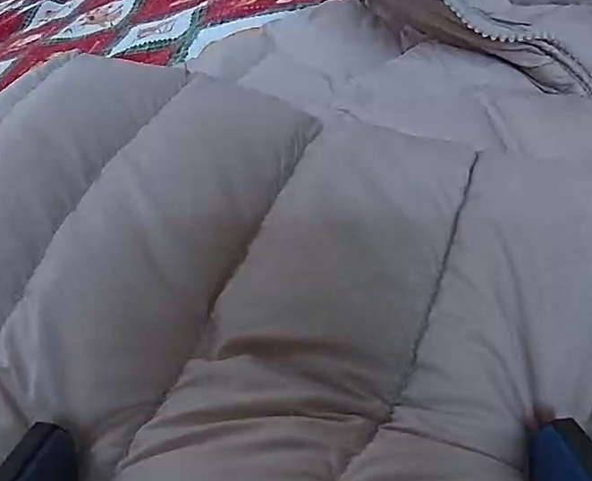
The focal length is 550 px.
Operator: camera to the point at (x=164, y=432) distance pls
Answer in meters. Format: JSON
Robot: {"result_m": 0.11}
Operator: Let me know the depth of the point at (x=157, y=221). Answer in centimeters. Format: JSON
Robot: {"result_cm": 13}
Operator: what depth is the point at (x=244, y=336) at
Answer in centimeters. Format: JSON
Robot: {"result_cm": 12}
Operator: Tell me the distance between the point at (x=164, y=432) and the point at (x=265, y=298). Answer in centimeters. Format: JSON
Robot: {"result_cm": 4}
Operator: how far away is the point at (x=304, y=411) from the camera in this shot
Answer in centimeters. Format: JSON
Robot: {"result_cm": 11}
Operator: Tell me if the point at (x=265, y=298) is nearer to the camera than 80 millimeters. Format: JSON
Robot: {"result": false}
